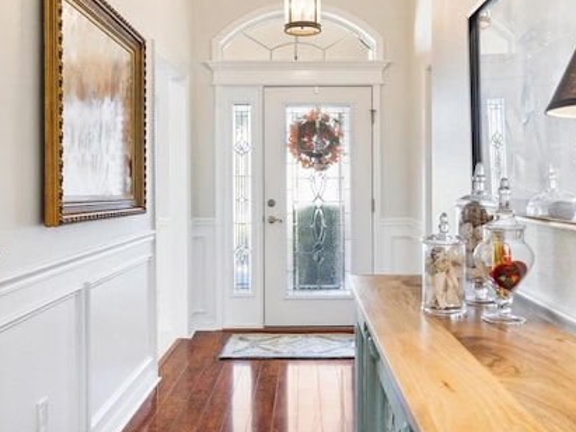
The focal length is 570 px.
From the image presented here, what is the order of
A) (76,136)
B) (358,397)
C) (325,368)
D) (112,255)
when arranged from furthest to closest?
(325,368)
(112,255)
(76,136)
(358,397)

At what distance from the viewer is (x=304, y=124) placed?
4749 mm

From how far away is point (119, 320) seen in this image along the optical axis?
297cm

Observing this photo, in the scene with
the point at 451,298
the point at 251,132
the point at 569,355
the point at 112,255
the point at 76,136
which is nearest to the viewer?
the point at 569,355

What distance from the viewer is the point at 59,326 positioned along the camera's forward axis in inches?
89.5

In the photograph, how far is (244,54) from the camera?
4786 millimetres

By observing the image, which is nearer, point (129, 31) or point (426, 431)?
point (426, 431)

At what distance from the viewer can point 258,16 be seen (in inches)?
183

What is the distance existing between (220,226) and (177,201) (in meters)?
0.42

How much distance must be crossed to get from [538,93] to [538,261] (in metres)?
0.46

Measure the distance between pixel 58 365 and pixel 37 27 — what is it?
4.21 feet

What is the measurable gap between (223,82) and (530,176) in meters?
3.47

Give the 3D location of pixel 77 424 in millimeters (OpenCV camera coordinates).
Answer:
(-886, 876, 2441)

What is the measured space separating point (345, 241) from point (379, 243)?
284 millimetres

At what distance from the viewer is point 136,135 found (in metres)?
3.12

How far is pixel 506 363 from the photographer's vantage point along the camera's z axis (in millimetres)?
1103

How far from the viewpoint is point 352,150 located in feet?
15.6

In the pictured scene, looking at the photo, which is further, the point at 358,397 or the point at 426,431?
the point at 358,397

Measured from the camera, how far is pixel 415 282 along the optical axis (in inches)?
78.7

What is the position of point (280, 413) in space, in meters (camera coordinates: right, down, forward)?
(-0.04, 1.06, 3.09)

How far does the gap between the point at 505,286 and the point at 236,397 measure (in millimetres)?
2277

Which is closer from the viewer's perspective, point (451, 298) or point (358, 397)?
point (451, 298)

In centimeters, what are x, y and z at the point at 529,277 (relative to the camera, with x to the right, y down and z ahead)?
(70, 18, 163)
